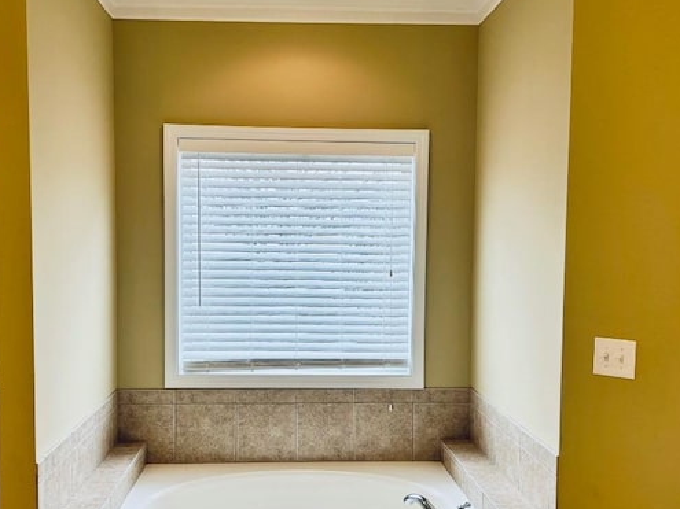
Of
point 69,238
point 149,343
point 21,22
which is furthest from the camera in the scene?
point 149,343

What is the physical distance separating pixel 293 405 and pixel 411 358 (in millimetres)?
564

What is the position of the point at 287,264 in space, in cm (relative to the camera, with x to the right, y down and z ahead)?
(-23, 4, 256)

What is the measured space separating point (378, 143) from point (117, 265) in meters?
1.24

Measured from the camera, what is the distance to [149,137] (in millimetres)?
2468

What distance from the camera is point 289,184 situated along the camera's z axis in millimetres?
2543

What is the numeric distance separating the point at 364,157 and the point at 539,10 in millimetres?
884

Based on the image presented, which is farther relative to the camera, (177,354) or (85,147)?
(177,354)

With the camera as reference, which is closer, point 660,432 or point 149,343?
point 660,432

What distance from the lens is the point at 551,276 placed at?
1845mm

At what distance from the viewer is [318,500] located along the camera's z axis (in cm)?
243

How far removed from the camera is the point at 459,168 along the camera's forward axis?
2.60 m

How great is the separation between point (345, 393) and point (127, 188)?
1.30 m

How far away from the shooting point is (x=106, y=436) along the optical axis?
7.52 feet

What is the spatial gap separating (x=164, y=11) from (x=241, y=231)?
969mm

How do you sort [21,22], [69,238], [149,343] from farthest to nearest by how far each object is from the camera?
[149,343], [69,238], [21,22]

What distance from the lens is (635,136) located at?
1.68 metres

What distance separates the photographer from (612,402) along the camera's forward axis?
67.8 inches

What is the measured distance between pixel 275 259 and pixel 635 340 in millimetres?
1436

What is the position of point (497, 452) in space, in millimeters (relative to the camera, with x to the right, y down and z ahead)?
(603, 758, 2236)

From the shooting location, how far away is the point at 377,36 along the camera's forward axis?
8.33 feet

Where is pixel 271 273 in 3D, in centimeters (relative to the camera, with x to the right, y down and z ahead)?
(-30, 9, 256)
